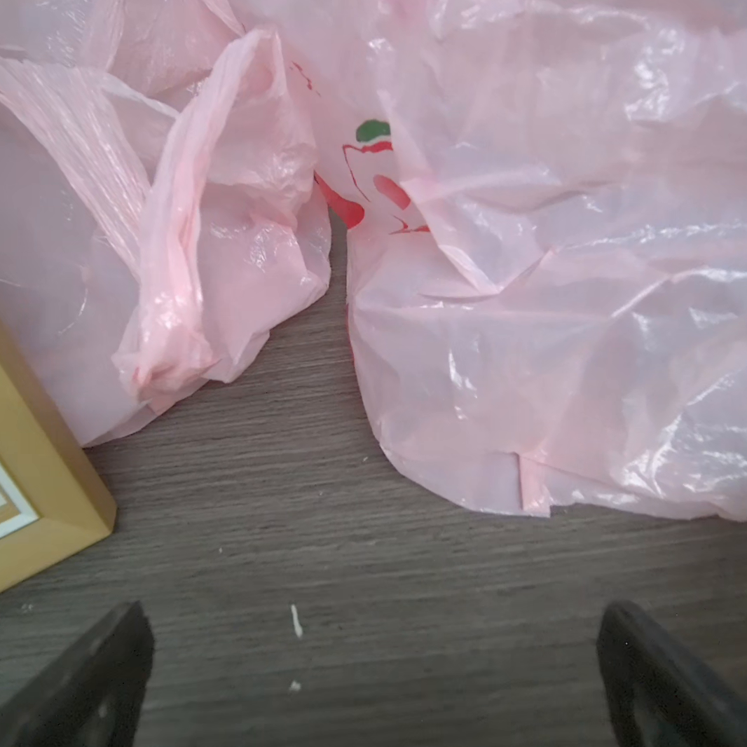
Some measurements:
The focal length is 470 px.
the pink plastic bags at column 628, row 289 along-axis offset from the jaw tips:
6.9 cm
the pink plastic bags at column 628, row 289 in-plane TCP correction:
7.7 cm to the right and 4.6 cm up
